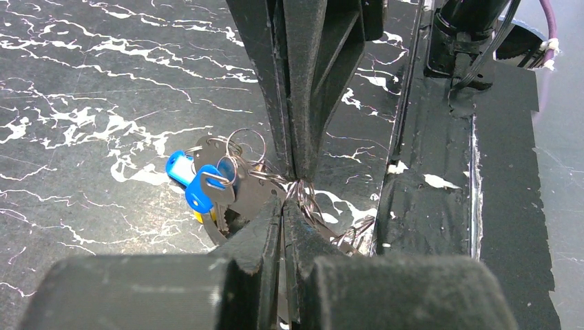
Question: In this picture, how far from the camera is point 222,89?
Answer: 295 mm

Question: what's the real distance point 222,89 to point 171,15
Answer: 144 mm

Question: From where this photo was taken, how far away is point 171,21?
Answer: 350 mm

